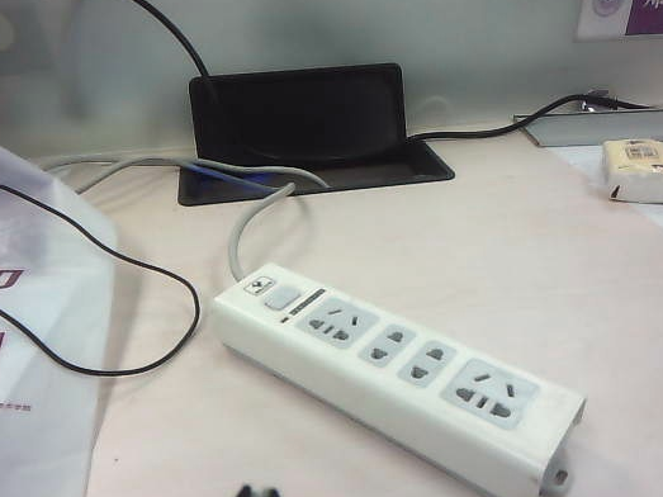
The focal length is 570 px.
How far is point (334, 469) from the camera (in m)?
0.27
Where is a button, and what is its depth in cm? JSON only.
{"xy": [285, 294], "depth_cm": 33.3}
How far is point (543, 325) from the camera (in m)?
0.36
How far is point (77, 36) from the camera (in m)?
0.57
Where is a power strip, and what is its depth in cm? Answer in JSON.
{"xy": [472, 412], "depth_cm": 25.2}
